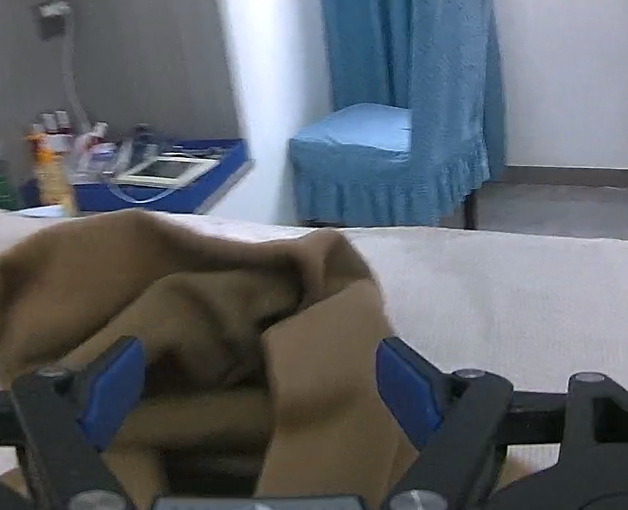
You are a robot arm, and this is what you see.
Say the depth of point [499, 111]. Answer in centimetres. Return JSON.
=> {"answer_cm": 177.8}
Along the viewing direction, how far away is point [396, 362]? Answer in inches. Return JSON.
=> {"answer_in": 4.8}
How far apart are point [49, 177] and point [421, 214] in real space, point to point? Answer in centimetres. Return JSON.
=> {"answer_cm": 84.5}
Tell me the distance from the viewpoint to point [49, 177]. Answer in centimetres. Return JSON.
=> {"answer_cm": 100.1}
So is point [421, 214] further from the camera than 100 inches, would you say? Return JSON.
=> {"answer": false}
